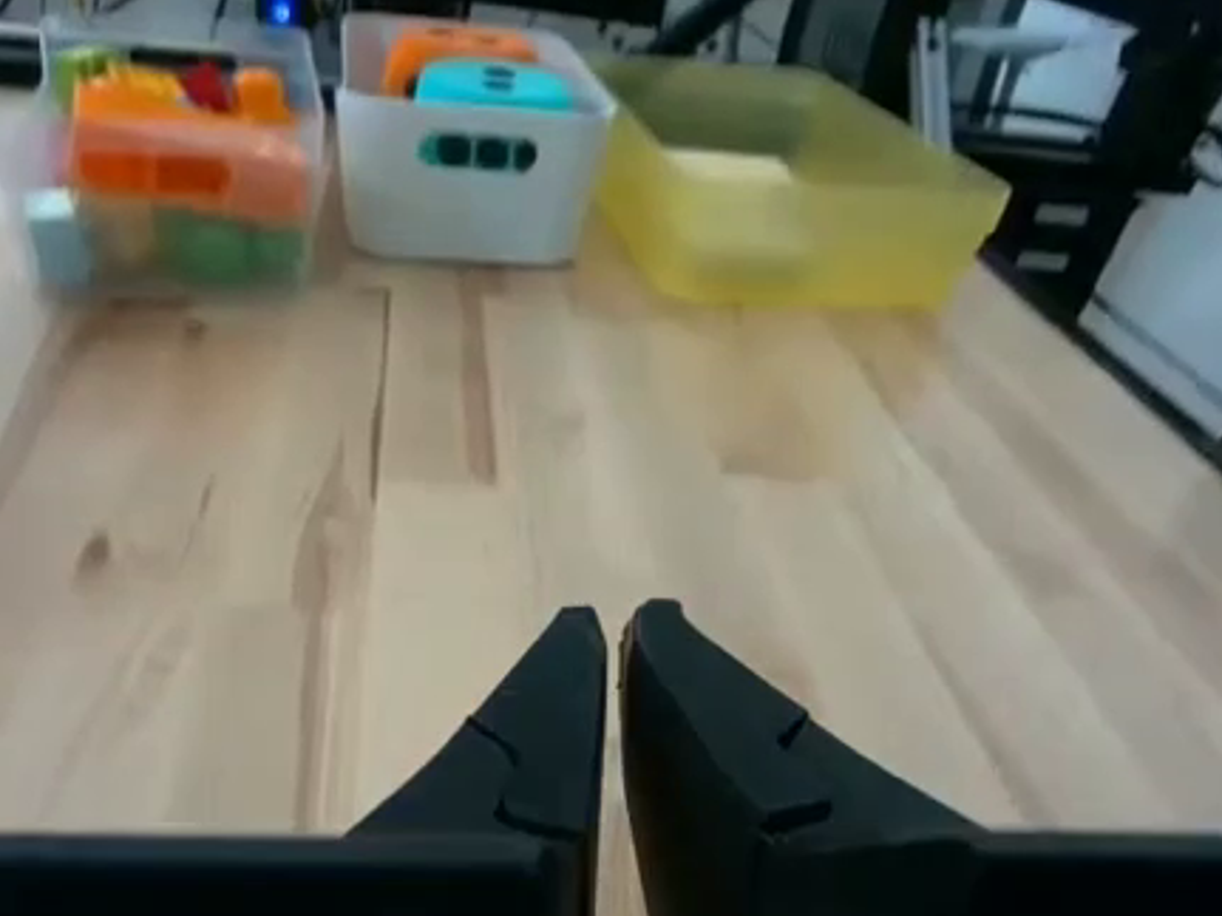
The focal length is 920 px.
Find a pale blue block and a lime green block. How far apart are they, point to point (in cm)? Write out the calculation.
Pale blue block: at (52, 219), depth ≈ 39.3 cm
Lime green block: at (205, 245), depth ≈ 41.0 cm
Difference in the image plane ≈ 6.1 cm
Depth difference = 41.0 - 39.3 = 1.7 cm
Total distance = sqrt(difference in the image plane^2 + depth difference^2) = sqrt(6.1^2 + 1.7^2) = 6.3 cm
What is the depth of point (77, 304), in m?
0.403
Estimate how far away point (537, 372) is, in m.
0.400
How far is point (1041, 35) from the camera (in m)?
1.773
